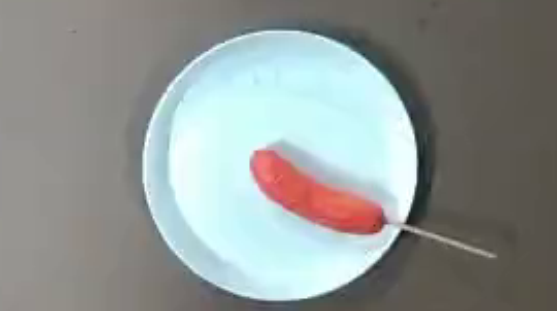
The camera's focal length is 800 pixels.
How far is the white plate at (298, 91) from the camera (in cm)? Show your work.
Real span: about 18.6 cm
Opposite edges: (143, 165), (417, 165)
Span in pixels = 417 - 143 = 274 px
Depth = focal length * real span / span in pixels = 800 * 18.6 / 274 = 54.3 cm
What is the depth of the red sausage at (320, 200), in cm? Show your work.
Real span: about 9.5 cm
Opposite edges: (251, 165), (379, 231)
Span in pixels = sqrt((379 - 251)^2 + (231 - 165)^2) = 144 px
Depth = focal length * real span / span in pixels = 800 * 9.5 / 144 = 52.8 cm
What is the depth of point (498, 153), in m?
0.547
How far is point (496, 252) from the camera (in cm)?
55.4
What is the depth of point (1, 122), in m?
0.558
